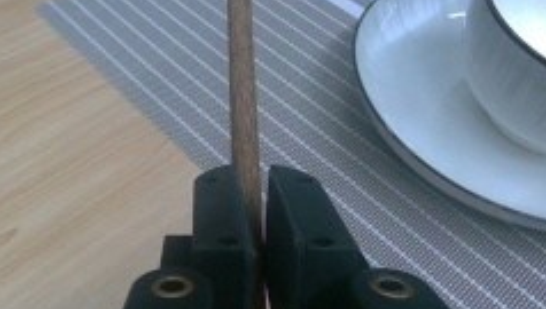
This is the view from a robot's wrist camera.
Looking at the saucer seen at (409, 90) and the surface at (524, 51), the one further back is the saucer seen at (409, 90).
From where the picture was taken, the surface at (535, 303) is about 21.9 cm away.
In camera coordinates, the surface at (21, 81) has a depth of 27.1 cm.
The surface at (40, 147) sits 24.3 cm from the camera.
